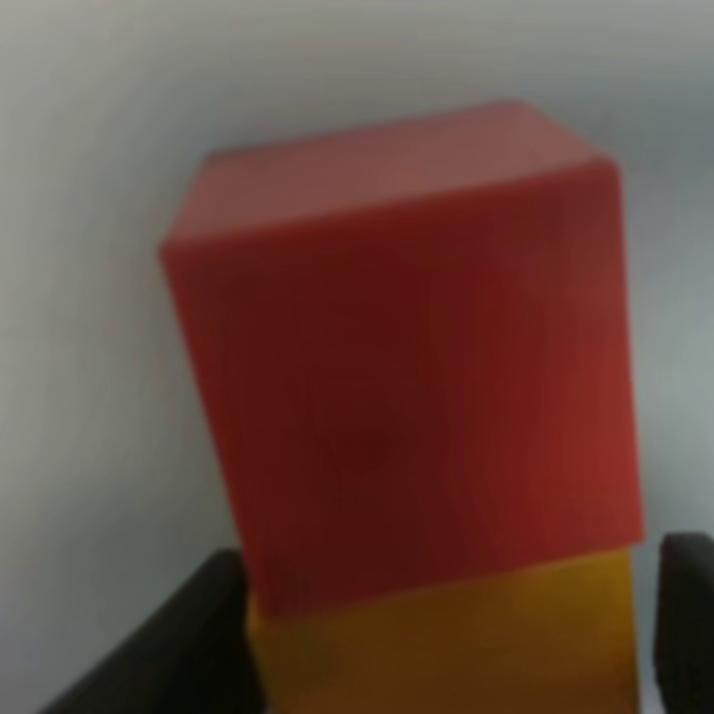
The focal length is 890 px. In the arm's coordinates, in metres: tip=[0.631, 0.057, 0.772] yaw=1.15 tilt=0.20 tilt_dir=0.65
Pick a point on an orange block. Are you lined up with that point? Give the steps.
Orange block: at (442, 632)
Spot straight below the gripper: (451, 592)
Offset right in the image: about -0.004 m
Offset up in the image: about 0.006 m, after correcting for the viewing angle (in raw pixels, the point is below the landing spot)
Image right, in the arm's axes = (cos(yaw), sin(yaw)) = (cos(1.15), sin(1.15)) = (0.408, 0.913)
Image up, in the arm's axes = (-sin(yaw), cos(yaw)) = (-0.913, 0.408)
Move = offset right * image right + offset up * image up = -0.004 * (0.408, 0.913) + 0.006 * (-0.913, 0.408) = (-0.007, -0.001) m
Target = tip + move = (0.631, 0.057) + (-0.007, -0.001) = (0.624, 0.056) m
Distance to move = sqrt((-0.007)^2 + (-0.001)^2) = 0.007 m
Lined up (within 0.02 m)? 0.007 < 0.02, so yes
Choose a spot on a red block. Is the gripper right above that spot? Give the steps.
Red block: at (406, 359)
Spot straight below the gripper: (451, 592)
Offset right in the image: about -0.007 m
Offset up in the image: about 0.043 m
Image right, in the arm's axes = (cos(yaw), sin(yaw)) = (cos(1.15), sin(1.15)) = (0.408, 0.913)
Image up, in the arm's axes = (-sin(yaw), cos(yaw)) = (-0.913, 0.408)
Move = offset right * image right + offset up * image up = -0.007 * (0.408, 0.913) + 0.043 * (-0.913, 0.408) = (-0.042, 0.011) m
Target = tip + move = (0.631, 0.057) + (-0.042, 0.011) = (0.589, 0.068) m
Distance to move = sqrt((-0.042)^2 + 0.011^2) = 0.043 m
Lined up (within 0.02 m)? 0.043 >= 0.02, so no
